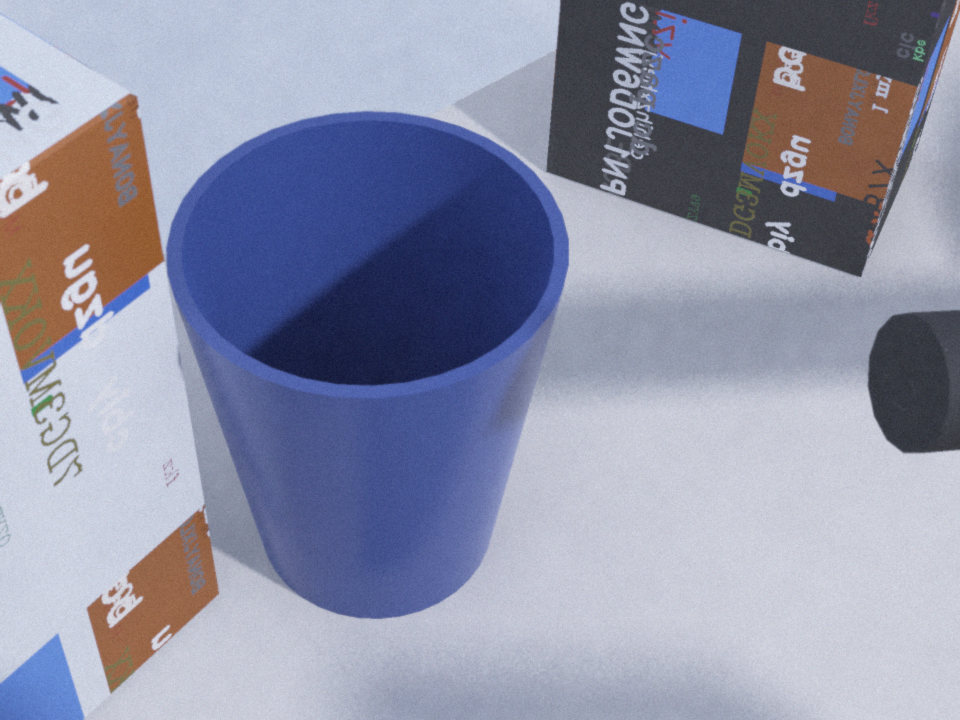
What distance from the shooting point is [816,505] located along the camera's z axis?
1.321 feet

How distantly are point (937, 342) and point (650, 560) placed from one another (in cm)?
15.8

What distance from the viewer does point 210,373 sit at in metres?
0.319

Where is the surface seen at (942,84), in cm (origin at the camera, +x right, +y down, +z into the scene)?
(14.3, -8.5, 51.0)

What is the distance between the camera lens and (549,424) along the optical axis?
0.417m

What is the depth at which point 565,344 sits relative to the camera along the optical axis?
435 millimetres

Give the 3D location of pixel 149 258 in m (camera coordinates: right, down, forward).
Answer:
(-0.059, -0.018, 0.293)

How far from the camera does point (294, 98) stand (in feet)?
5.638

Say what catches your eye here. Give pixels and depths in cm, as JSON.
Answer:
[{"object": "cup", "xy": [370, 302], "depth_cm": 38.2}]

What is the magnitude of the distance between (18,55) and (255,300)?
102mm

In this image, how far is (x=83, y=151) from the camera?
0.264 m

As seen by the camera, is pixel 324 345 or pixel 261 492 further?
pixel 324 345

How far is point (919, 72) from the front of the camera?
39.9cm

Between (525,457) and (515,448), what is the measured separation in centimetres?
5.4

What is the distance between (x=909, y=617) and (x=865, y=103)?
128mm

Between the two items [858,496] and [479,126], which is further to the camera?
[479,126]

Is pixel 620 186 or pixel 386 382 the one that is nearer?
pixel 386 382

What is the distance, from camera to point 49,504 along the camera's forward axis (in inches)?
12.05
